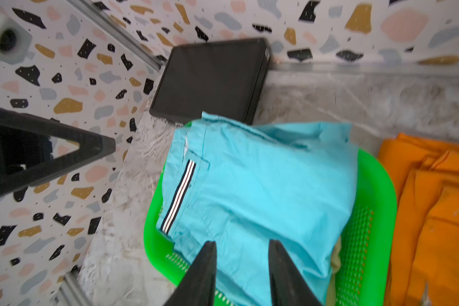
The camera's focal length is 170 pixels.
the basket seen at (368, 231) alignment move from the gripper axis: right: 0.151 m; down: 0.090 m
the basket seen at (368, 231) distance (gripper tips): 0.196 m
